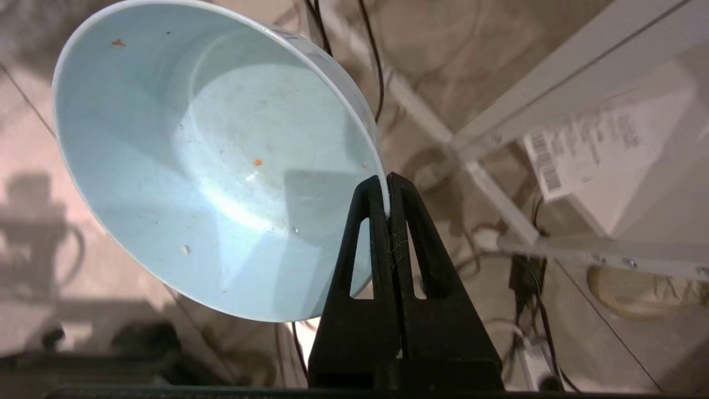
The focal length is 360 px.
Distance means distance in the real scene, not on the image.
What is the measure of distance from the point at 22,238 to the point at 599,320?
44.50 inches

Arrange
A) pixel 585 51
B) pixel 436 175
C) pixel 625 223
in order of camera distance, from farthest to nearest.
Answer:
pixel 436 175 > pixel 625 223 > pixel 585 51

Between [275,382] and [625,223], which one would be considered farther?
[275,382]

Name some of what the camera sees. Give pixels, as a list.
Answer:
- light-blue dish [211,161]

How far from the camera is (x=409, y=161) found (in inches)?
27.00

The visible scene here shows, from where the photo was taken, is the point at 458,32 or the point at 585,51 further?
the point at 458,32

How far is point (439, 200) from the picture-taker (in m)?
0.681

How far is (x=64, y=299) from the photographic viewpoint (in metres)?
0.644

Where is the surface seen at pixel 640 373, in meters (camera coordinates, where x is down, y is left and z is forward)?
(0.349, -0.587, 0.710)

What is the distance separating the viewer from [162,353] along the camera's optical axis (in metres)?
0.636

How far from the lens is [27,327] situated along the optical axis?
2.093ft

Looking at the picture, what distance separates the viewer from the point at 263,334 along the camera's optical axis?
65.3 centimetres

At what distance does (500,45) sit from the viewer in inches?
27.92

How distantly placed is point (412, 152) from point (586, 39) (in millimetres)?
466

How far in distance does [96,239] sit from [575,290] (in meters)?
0.939

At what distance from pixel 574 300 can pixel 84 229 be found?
0.963 metres

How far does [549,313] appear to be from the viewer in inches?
27.63

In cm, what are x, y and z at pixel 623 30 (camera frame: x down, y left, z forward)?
(-9.8, -15.4, 19.7)
